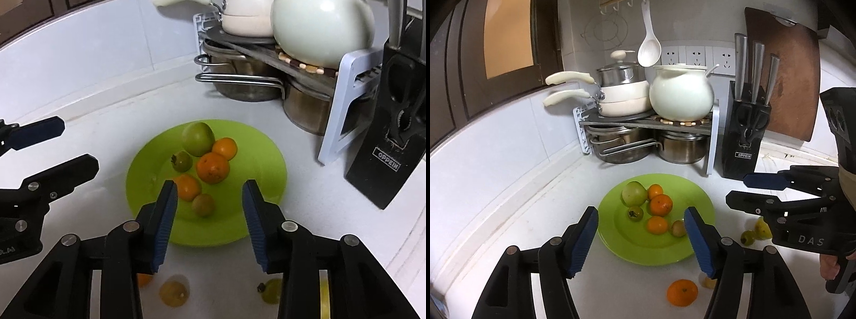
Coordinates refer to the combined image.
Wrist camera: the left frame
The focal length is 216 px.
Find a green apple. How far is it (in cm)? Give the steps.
Pixel: (197, 138)
Edge pixels: (182, 146), (212, 131)
Size in pixels = √((212 − 182)² + (146 − 131)²) = 34 px
Real size ≈ 4.8 cm
Distance from the camera = focal length × real size ÷ size in pixels = 216 × 4.8 ÷ 34 = 30.5 cm
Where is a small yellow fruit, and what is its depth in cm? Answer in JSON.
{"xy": [173, 293], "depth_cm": 15.8}
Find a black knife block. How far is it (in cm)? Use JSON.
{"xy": [372, 178], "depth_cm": 21.7}
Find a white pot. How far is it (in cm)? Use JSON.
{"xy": [321, 20], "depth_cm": 20.2}
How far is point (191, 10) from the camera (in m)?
0.483
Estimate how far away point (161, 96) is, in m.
0.509
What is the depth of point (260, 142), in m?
0.321
